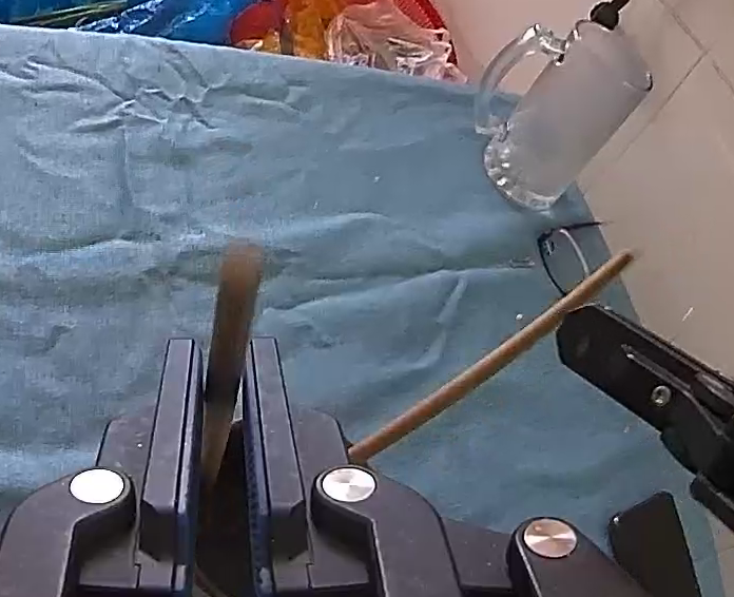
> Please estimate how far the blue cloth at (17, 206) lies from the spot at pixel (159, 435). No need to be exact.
approx. 309 mm
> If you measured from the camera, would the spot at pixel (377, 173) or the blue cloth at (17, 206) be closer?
the blue cloth at (17, 206)
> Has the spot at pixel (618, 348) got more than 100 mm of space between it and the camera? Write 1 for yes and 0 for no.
1
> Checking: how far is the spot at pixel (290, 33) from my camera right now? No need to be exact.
approx. 837 mm
